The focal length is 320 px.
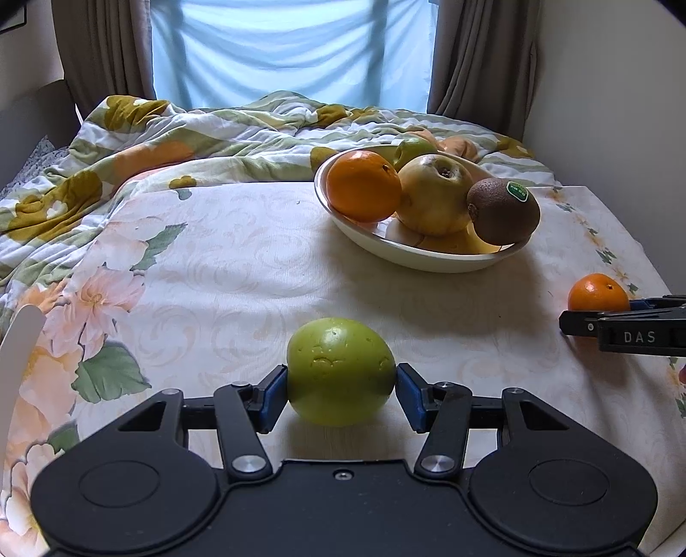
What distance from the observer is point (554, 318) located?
0.210 m

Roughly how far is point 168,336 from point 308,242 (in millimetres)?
129

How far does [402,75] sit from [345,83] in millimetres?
269

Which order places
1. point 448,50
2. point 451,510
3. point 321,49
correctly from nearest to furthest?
point 451,510, point 448,50, point 321,49

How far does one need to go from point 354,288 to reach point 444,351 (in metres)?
0.075

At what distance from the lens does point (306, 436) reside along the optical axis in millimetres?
153

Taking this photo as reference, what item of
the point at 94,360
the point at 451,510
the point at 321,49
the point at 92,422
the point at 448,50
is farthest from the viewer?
the point at 321,49

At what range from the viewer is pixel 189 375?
0.559 ft

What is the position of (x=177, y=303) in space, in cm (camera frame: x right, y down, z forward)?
(-11.7, 0.3, 20.5)

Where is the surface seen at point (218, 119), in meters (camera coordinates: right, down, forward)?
(-0.345, -0.499, 0.738)

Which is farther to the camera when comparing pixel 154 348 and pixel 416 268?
pixel 416 268

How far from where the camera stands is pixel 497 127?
118.7 cm

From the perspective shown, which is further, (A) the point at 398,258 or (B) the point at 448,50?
(B) the point at 448,50

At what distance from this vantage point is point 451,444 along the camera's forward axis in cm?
6.9

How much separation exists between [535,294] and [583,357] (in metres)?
0.066

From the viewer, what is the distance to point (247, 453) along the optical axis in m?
0.066

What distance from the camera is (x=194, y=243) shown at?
0.249m

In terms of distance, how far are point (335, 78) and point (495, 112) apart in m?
0.735

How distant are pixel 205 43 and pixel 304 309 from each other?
4.914ft

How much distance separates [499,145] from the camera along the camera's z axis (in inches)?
35.46

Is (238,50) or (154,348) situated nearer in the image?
(154,348)

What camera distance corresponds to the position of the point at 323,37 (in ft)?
3.393

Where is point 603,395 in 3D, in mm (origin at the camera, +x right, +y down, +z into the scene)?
(187, 70, 165)
